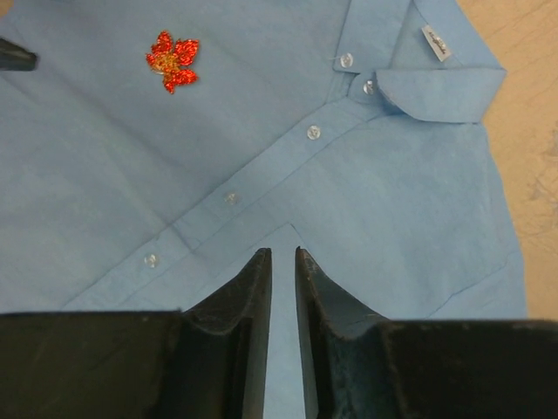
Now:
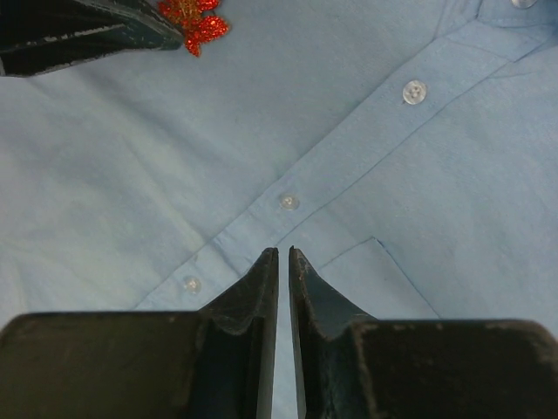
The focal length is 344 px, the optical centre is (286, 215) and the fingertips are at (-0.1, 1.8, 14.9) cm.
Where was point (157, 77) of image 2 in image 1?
[139, 103]
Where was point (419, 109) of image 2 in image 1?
[316, 142]
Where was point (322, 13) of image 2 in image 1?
[260, 80]
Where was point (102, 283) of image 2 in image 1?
[65, 262]
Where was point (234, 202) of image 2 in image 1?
[191, 197]
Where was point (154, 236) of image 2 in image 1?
[121, 221]
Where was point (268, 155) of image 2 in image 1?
[219, 165]
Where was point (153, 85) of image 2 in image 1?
[135, 108]
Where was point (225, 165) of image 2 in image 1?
[187, 170]
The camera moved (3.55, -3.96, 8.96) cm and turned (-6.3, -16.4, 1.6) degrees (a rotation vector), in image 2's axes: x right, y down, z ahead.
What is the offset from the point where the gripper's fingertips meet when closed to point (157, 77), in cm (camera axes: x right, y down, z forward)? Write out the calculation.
Match in image 1: (139, 103)
Lens distortion: small
Without the rotation = (139, 103) rotated by (6.3, 16.4, -1.6) degrees = (239, 73)
Disparity in x = 239 − 157 = 82 px
Pixels from centre = 239 − 286 = -47 px
Depth = (focal length × move right − pixels from centre × move ahead) / disparity = (344 × 3.55 − (-47) × 8.96) / 82 = (1221.2 − (-421.12)) / 82 = 1642.32 / 82 = 20.0 cm
Right of the camera = (x − centre x) × depth / focal length = (157 − 286) × 20.0 / 344 = -7.5 cm
Down from the camera = (y − centre y) × depth / focal length = (77 − 215) × 20.0 / 344 = -8.0 cm
From the fingertips = (right, down, depth) − fingertips = (-7.5, -8.0, 20.0) − (-0.1, 1.8, 14.9) = (-7.4, -9.8, 5.1) cm
Would the fingertips close on that exact spot? no
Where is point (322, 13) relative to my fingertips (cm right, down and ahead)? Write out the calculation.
Match in image 1: (260, 80)
Lens distortion: small
Without the rotation = (260, 80) rotated by (6.3, 16.4, -1.6) degrees = (356, 30)
Disparity in x = 356 − 322 = 34 px
Pixels from centre = 356 − 286 = 70 px
Depth = (focal length × move right − pixels from centre × move ahead) / disparity = (344 × 3.55 − 70 × 8.96) / 34 = (1221.2 − 627.2) / 34 = 594 / 34 = 17.5 cm
Right of the camera = (x − centre x) × depth / focal length = (322 − 286) × 17.5 / 344 = 1.8 cm
Down from the camera = (y − centre y) × depth / focal length = (13 − 215) × 17.5 / 344 = -10.3 cm
From the fingertips = (right, down, depth) − fingertips = (1.8, -10.3, 17.5) − (-0.1, 1.8, 14.9) = (1.9, -12.1, 2.6) cm
Would the fingertips close on that exact spot? no
